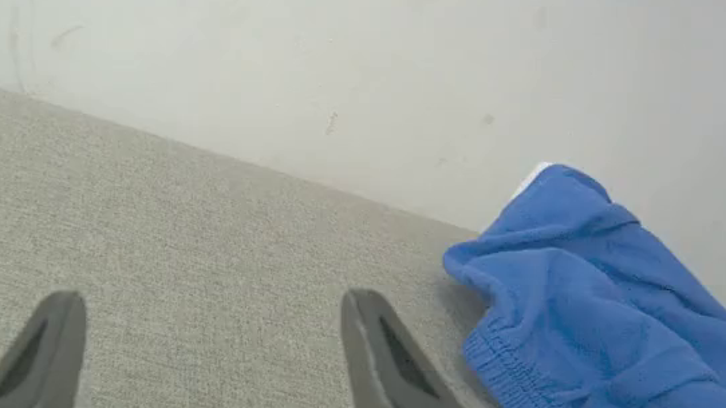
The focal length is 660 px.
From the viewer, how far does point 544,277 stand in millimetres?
311

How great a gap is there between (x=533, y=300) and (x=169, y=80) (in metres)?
0.35

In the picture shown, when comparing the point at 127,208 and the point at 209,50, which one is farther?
the point at 209,50

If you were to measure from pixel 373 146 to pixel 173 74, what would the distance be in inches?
7.18

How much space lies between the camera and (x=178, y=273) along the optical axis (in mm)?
265

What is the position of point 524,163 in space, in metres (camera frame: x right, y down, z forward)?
(0.138, -0.034, 0.622)

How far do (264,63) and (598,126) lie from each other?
0.29 meters

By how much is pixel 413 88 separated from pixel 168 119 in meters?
0.21

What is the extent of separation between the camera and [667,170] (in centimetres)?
65.3

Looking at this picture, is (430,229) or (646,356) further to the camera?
(430,229)

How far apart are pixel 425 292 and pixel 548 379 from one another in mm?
78

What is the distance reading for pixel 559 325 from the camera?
0.30m

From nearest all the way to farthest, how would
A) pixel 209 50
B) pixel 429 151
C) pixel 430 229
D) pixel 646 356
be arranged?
pixel 646 356
pixel 430 229
pixel 209 50
pixel 429 151

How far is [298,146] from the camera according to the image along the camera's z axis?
575mm

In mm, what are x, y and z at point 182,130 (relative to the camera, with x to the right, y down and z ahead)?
(-154, -62, 546)

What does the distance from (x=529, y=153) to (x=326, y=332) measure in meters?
0.39

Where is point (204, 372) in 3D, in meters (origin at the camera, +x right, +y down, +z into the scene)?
(-0.055, 0.059, 0.223)

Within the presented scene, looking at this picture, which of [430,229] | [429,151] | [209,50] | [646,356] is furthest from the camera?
[429,151]

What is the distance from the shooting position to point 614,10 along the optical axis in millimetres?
557

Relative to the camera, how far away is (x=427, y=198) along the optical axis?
0.63 metres

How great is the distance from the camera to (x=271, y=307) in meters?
0.27

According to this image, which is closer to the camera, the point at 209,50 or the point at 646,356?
the point at 646,356

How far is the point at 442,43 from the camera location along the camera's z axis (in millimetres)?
547
